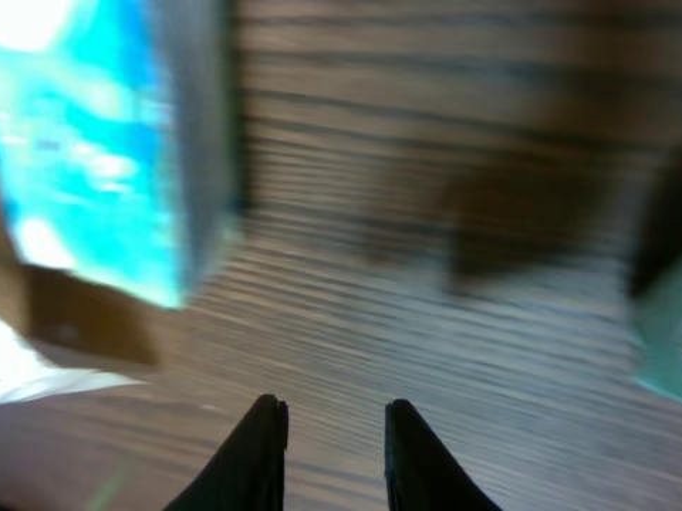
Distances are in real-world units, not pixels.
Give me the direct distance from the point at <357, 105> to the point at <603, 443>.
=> 10.0 centimetres
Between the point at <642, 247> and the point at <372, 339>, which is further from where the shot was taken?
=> the point at <372, 339>
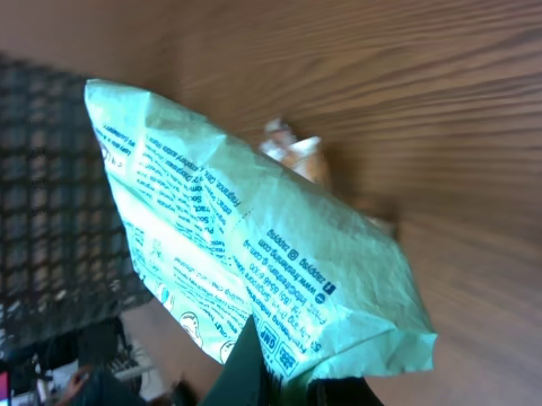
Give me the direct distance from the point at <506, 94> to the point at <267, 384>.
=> 22.5 centimetres
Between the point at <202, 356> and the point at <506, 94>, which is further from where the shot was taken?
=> the point at <202, 356>
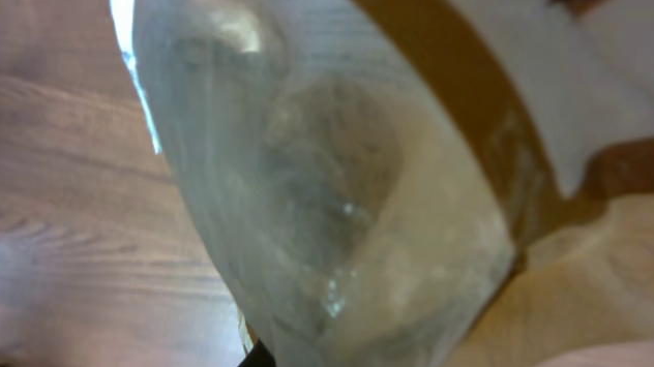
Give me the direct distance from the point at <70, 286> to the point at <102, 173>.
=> 15.1 centimetres
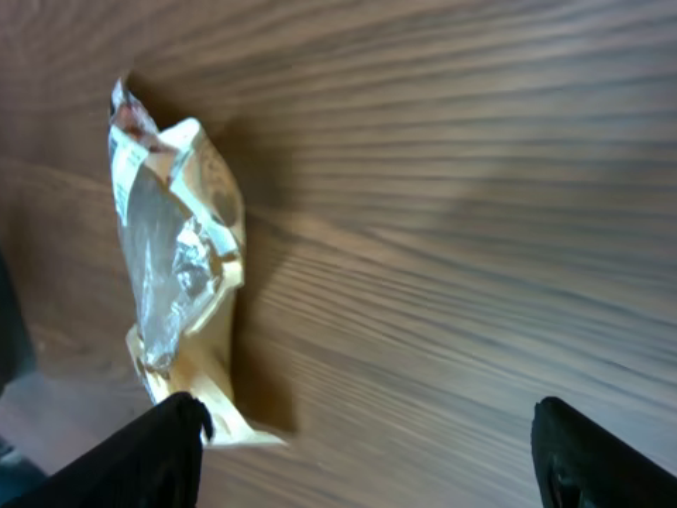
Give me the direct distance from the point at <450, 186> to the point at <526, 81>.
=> 4.7 centimetres
